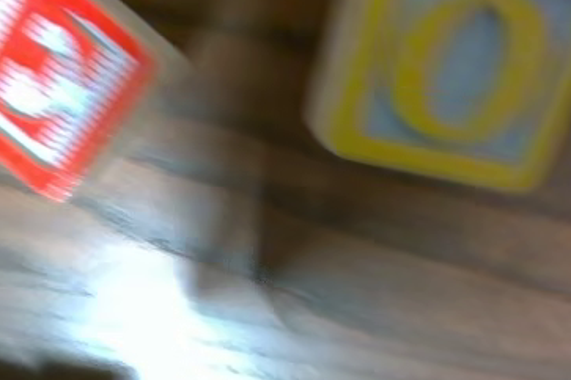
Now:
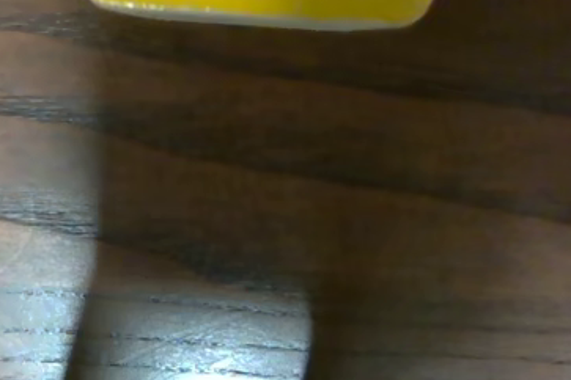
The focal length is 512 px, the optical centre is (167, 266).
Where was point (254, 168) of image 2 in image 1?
[369, 243]
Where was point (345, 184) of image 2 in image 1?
[432, 263]
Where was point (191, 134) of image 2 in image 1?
[329, 214]
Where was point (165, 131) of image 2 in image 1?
[311, 209]
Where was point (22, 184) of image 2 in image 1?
[197, 231]
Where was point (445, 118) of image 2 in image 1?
[511, 228]
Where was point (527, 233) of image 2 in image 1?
[557, 313]
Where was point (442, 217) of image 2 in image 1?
[498, 295]
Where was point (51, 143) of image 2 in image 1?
[225, 206]
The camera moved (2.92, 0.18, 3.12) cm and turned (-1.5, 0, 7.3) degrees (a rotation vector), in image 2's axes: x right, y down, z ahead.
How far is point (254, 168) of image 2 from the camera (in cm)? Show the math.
Same point in image 1: (369, 243)
Lens distortion: small
Without the rotation = (369, 243) rotated by (1.5, 0, -7.3) degrees = (364, 204)
Shift in x = 364 - 254 = 110 px
Pixels from centre = 364 - 167 = 197 px
Depth = (focal length · move right - pixels from centre · move ahead) / shift = (512 · 2.92 - 197 · 3.12) / 110 = (1495.04 - 614.64) / 110 = 880.4 / 110 = 8.0 cm
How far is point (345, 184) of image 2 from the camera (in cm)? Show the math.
Same point in image 1: (432, 263)
Lens distortion: small
Without the rotation = (432, 263) rotated by (1.5, 0, -7.3) degrees = (429, 216)
Shift in x = 429 - 345 = 84 px
Pixels from centre = 429 - 167 = 262 px
Depth = (focal length · move right - pixels from centre · move ahead) / shift = (512 · 2.92 - 262 · 3.12) / 84 = (1495.04 - 817.44) / 84 = 677.6 / 84 = 8.1 cm
